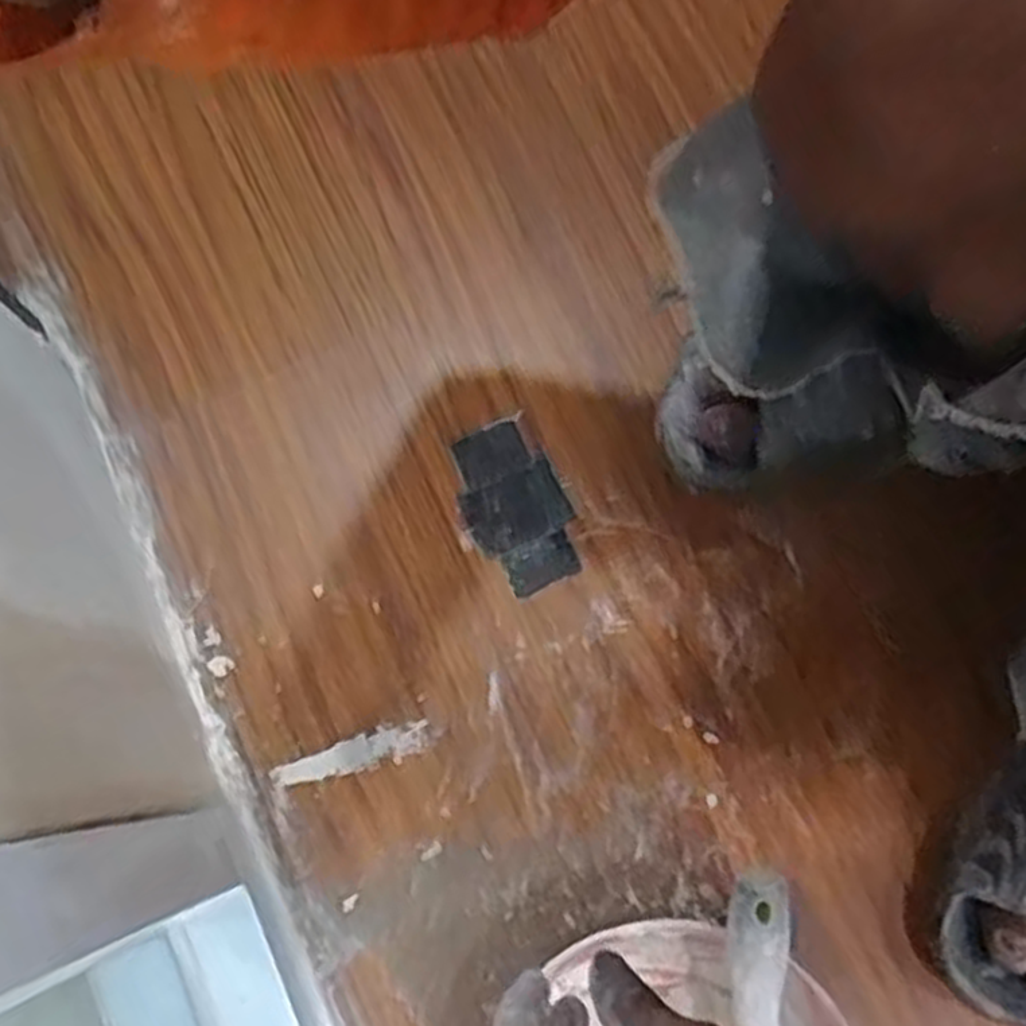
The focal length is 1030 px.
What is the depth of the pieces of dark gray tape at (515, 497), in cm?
67.4
